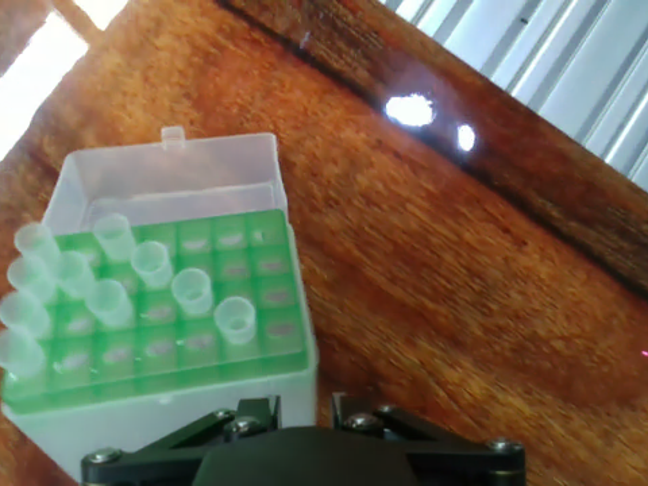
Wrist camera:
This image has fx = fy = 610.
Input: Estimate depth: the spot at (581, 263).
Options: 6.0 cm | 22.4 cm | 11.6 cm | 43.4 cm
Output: 43.4 cm
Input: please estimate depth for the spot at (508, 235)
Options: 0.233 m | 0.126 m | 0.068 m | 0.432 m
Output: 0.432 m
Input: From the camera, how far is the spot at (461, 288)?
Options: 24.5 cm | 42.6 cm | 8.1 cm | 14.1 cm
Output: 42.6 cm
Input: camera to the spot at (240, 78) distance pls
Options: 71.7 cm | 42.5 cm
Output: 42.5 cm
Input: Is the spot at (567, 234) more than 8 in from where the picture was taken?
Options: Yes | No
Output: Yes
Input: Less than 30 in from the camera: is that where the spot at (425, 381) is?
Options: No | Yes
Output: Yes
